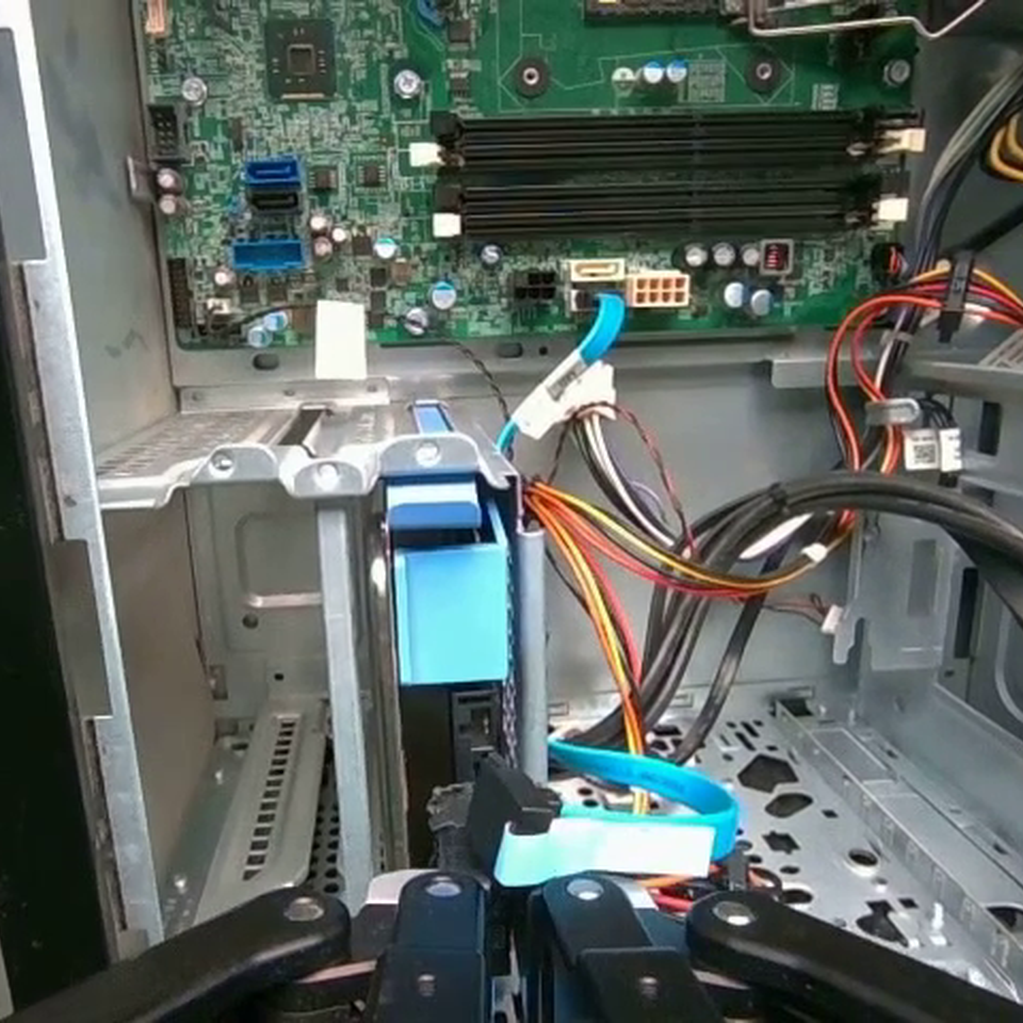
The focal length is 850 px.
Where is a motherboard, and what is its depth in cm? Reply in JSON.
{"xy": [459, 169], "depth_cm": 26.9}
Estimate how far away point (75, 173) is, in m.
0.20
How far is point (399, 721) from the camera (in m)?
0.17
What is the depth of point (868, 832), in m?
0.26
